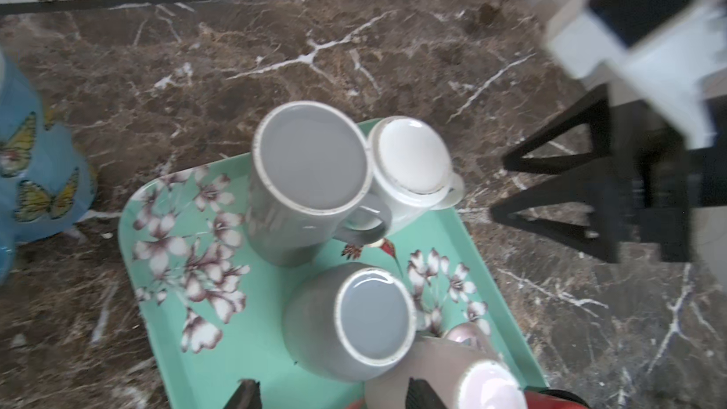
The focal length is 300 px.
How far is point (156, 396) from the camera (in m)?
0.215
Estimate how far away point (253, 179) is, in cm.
17.4
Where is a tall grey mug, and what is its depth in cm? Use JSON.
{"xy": [312, 157], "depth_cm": 18.0}
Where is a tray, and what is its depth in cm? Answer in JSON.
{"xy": [228, 326], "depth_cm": 23.9}
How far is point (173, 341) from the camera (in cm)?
22.5
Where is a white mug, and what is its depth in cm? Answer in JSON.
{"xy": [418, 185], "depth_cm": 23.9}
